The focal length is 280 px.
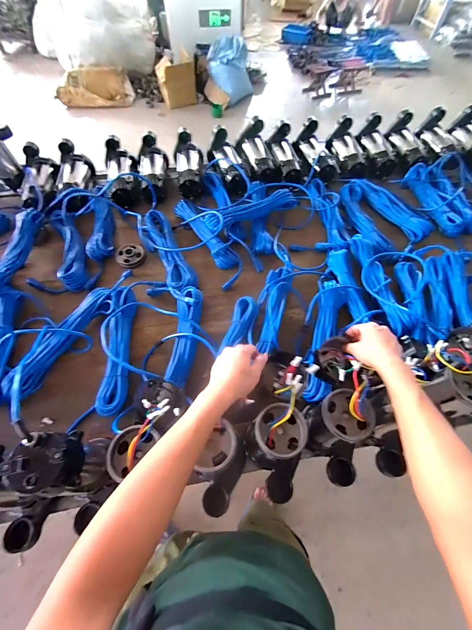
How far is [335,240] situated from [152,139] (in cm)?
81.2

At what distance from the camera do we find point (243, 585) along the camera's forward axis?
36.7cm

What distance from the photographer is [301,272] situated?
2.785 feet

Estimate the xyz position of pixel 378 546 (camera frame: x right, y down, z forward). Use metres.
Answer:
(0.649, 1.052, 1.287)

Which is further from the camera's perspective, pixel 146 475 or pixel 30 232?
pixel 30 232

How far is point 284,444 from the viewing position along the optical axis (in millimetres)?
496

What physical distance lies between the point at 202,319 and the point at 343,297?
0.42 m

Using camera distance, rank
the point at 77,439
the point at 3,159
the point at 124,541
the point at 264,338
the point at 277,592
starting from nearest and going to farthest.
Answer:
the point at 124,541
the point at 277,592
the point at 77,439
the point at 264,338
the point at 3,159

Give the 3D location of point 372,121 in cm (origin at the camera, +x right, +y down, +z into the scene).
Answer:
(59.2, -83.5, 119.2)

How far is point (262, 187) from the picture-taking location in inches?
41.94

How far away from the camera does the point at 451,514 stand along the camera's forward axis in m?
0.32

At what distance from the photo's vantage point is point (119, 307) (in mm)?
786

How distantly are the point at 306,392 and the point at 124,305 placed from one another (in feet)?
1.80

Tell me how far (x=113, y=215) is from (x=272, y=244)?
1.939 ft

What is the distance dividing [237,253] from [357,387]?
0.55 m

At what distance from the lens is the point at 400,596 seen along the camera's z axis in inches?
47.06

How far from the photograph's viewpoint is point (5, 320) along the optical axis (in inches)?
30.56

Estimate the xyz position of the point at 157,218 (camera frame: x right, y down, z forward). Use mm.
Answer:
(-273, -337, 966)

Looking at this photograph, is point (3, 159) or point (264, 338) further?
point (3, 159)

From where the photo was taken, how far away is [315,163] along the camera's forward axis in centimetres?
110.0

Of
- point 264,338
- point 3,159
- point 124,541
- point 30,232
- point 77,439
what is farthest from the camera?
point 3,159

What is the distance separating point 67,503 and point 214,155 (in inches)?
48.03

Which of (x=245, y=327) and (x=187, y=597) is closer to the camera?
(x=187, y=597)
